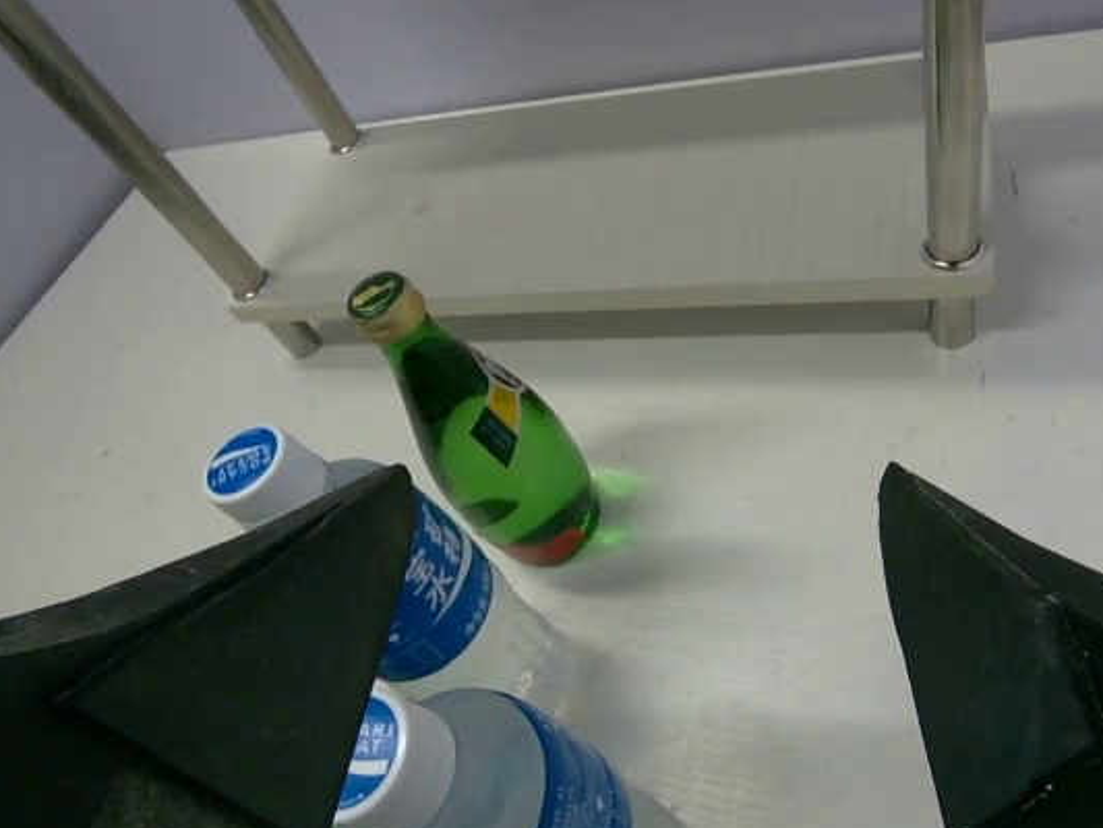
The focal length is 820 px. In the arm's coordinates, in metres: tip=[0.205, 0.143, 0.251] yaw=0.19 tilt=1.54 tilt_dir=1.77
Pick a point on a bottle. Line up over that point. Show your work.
Bottle: at (503, 460)
Spot straight below the gripper: (823, 788)
Gap right in the picture ~ -0.119 m
Gap up in the picture ~ 0.124 m
Picture right, in the arm's axes = (cos(yaw), sin(yaw)) = (cos(0.19), sin(0.19)) = (0.982, 0.189)
Picture up, in the arm's axes = (-sin(yaw), cos(yaw)) = (-0.189, 0.982)
Move = gap right * picture right + gap up * picture up = -0.119 * (0.982, 0.189) + 0.124 * (-0.189, 0.982) = (-0.140, 0.099) m
Target = tip + move = (0.205, 0.143) + (-0.140, 0.099) = (0.065, 0.242) m
Length of the move = sqrt((-0.140)**2 + 0.099**2) = 0.171 m
Lined up before the move (within 0.02 m)? 0.171 >= 0.02, so no
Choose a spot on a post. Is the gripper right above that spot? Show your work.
Post: at (965, 19)
Spot straight below the gripper: (823, 788)
Gap right in the picture ~ 0.104 m
Gap up in the picture ~ 0.228 m
Picture right, in the arm's axes = (cos(yaw), sin(yaw)) = (cos(0.19), sin(0.19)) = (0.982, 0.189)
Picture up, in the arm's axes = (-sin(yaw), cos(yaw)) = (-0.189, 0.982)
Move = gap right * picture right + gap up * picture up = 0.104 * (0.982, 0.189) + 0.228 * (-0.189, 0.982) = (0.059, 0.244) m
Target = tip + move = (0.205, 0.143) + (0.059, 0.244) = (0.264, 0.387) m
Length of the move = sqrt(0.059**2 + 0.244**2) = 0.251 m
Lined up (within 0.02 m)? 0.251 >= 0.02, so no
